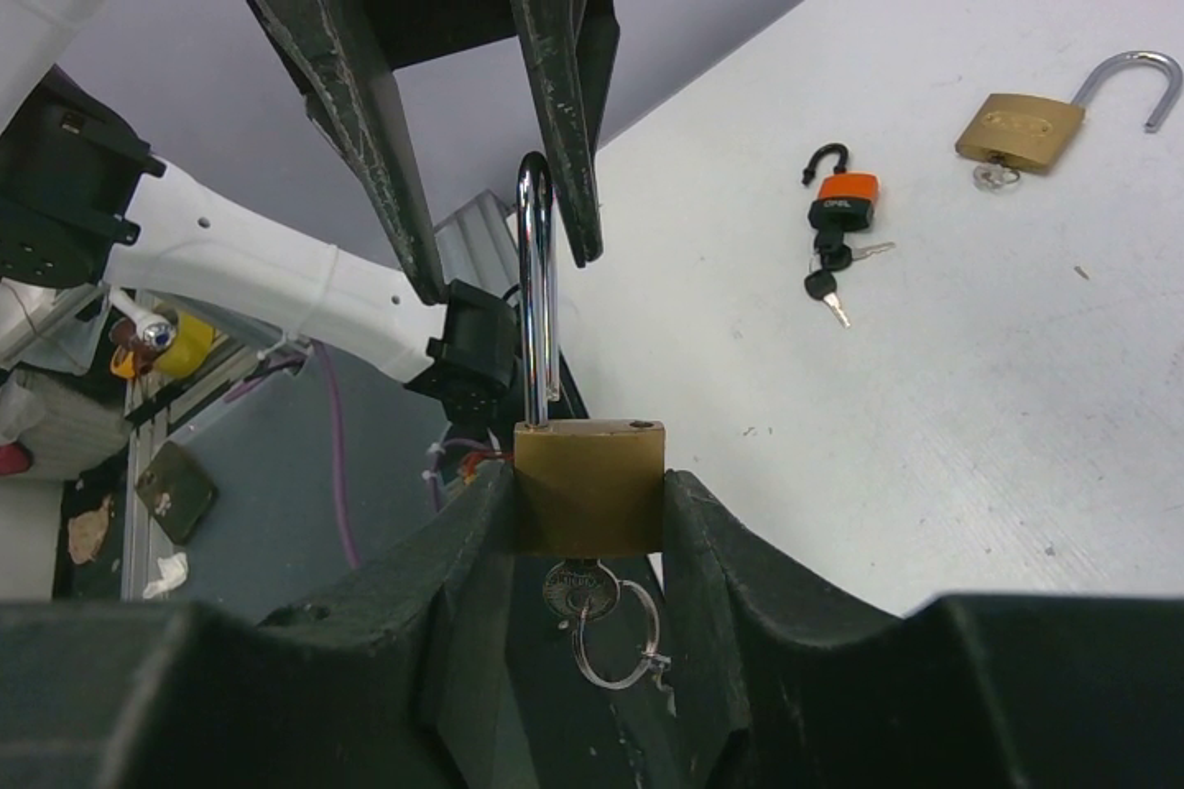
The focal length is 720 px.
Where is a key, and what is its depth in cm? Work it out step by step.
Pixel: (581, 590)
Edges: (543, 590), (620, 590)
Span in pixels = 620 - 543 = 77 px
Real span: about 1.7 cm
Depth = focal length * real span / span in pixels = 720 * 1.7 / 77 = 15.9 cm
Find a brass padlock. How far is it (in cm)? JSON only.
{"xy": [1022, 130], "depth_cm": 50.1}
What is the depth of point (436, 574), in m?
0.087
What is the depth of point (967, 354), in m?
0.472
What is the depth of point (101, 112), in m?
0.383
